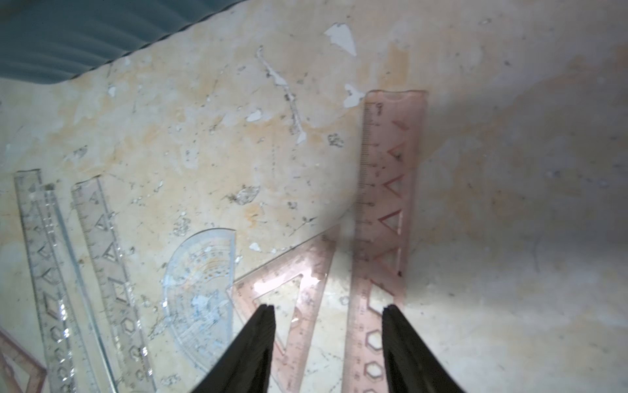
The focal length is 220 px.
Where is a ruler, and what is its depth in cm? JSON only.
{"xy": [393, 111], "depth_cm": 11.7}
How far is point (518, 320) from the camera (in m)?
0.116
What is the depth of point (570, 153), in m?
0.103
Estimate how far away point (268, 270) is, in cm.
14.4
